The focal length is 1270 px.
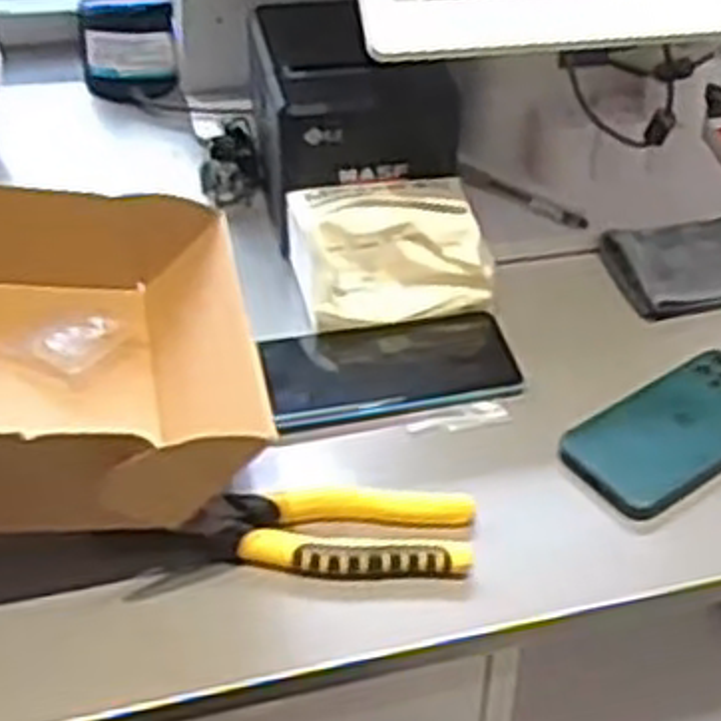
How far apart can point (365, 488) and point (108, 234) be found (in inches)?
9.09

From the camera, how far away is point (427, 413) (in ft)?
2.54

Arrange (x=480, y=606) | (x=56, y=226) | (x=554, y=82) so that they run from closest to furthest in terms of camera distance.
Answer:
1. (x=480, y=606)
2. (x=56, y=226)
3. (x=554, y=82)

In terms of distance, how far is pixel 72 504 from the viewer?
0.63m

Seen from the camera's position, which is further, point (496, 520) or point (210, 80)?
point (210, 80)

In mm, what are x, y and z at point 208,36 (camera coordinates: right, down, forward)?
(-116, -250, 991)

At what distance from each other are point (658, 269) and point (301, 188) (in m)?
0.25

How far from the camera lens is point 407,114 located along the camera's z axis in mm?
836

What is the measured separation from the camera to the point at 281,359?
862 millimetres

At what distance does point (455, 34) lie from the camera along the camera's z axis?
770mm

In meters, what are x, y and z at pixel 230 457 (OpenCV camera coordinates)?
(-0.063, 0.047, 0.654)

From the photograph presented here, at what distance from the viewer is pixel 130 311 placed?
0.78 meters

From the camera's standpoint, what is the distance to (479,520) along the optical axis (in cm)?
71.8

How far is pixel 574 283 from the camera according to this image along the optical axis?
851 mm

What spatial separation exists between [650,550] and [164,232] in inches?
14.09

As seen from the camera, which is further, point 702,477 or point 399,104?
point 399,104

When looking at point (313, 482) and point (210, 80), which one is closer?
point (313, 482)

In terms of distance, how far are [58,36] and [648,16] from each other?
617 mm

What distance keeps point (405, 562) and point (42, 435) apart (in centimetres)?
19.5

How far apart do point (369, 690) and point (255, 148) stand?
38.5cm

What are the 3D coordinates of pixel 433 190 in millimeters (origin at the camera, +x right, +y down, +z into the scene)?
(48, -113, 837)

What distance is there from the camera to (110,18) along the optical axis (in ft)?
3.33

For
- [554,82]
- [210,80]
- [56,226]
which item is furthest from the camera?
[210,80]
